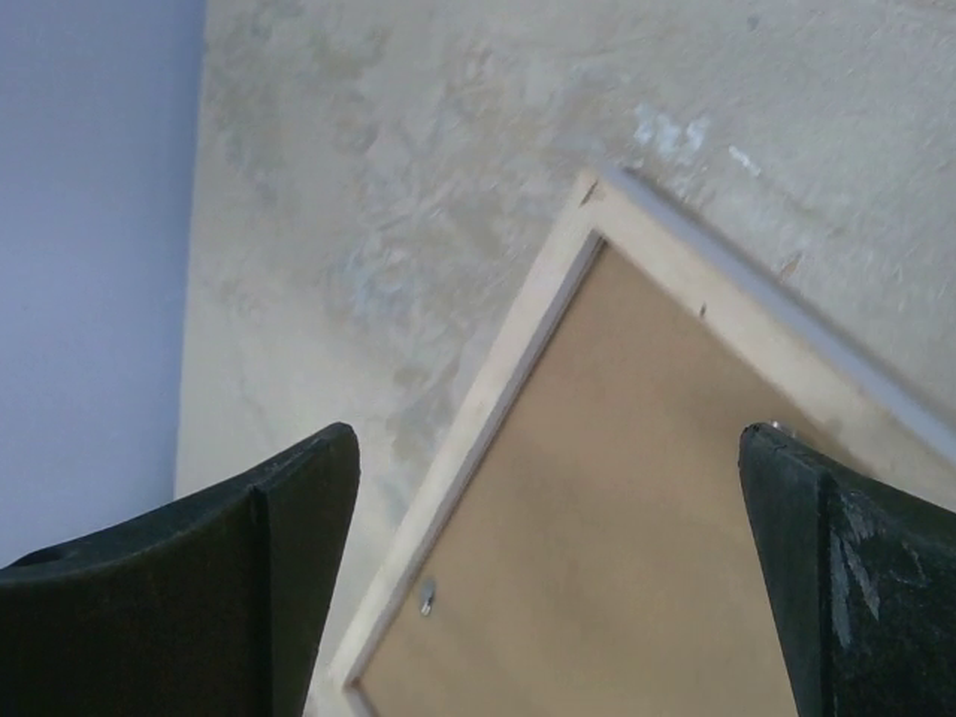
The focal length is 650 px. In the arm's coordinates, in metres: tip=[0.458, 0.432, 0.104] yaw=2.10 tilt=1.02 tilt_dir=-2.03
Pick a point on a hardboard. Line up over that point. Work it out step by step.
Hardboard: at (598, 619)
Where the gripper would land: (717, 398)
Error right in the image ≈ -0.051 m
Error up in the image ≈ -0.094 m
Image right, in the arm's axes = (cos(yaw), sin(yaw)) = (cos(2.10), sin(2.10)) = (-0.505, 0.863)
Image up, in the arm's axes = (-sin(yaw), cos(yaw)) = (-0.863, -0.505)
Move = error right × image right + error up × image up = -0.051 × (-0.505, 0.863) + (-0.094) × (-0.863, -0.505) = (0.107, 0.003) m
New position = tip + move = (0.458, 0.432) + (0.107, 0.003) = (0.565, 0.435) m
Length of the move = √(0.107² + 0.003²) = 0.107 m
Lined up to begin with (within 0.02 m)? 0.107 ≥ 0.02, so no
